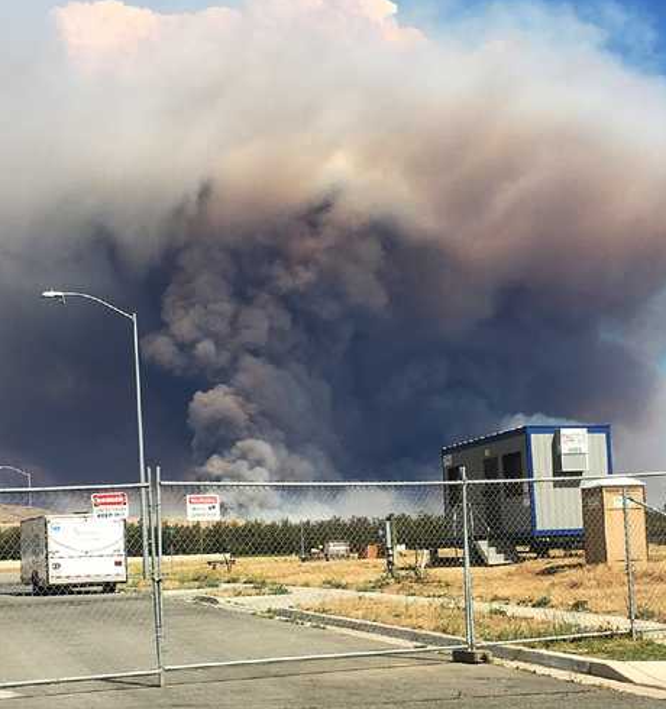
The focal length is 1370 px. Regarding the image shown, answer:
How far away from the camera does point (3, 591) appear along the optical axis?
25529mm

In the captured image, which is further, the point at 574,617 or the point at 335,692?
the point at 574,617

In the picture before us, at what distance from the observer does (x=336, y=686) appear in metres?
13.7

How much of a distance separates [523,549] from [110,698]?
31.1 metres

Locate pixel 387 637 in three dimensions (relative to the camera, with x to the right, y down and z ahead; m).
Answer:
(0.77, 4.01, 19.29)

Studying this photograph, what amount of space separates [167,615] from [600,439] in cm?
2003

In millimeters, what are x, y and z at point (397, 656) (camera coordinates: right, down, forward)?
(771, 3623, 16322)

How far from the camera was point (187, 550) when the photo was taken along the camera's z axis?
5457cm

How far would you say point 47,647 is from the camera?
61.2 feet

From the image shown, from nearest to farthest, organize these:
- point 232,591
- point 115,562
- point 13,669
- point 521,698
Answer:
point 521,698 < point 13,669 < point 115,562 < point 232,591

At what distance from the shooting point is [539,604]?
22.8 m

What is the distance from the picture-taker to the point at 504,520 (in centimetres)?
4193

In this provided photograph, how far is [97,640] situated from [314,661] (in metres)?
4.89

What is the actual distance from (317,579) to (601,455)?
363 inches

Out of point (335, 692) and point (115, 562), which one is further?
point (115, 562)

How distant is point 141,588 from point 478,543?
13.8m

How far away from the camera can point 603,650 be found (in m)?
15.5

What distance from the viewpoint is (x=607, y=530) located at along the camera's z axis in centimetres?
3199

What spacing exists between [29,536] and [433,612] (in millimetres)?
15875

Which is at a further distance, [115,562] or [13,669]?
[115,562]

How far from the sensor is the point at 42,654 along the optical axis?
58.3 feet

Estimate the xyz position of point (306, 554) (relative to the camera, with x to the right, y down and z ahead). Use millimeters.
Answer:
(-998, 7482, 50691)

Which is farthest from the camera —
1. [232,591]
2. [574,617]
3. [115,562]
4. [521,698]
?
[232,591]
